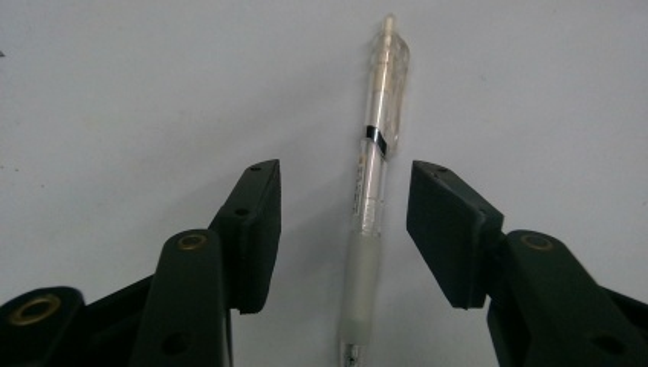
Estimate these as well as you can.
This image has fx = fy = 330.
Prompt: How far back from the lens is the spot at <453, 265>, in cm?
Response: Close to 8.4 cm.

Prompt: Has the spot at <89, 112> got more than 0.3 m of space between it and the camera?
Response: no

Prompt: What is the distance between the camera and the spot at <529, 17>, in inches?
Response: That's 5.9 in.

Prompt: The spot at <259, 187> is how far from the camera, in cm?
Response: Looks like 9.0 cm.

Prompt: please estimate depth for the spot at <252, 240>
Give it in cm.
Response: It's roughly 7.5 cm from the lens.

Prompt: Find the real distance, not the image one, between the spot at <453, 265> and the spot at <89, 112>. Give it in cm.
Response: Estimated: 16.5 cm.

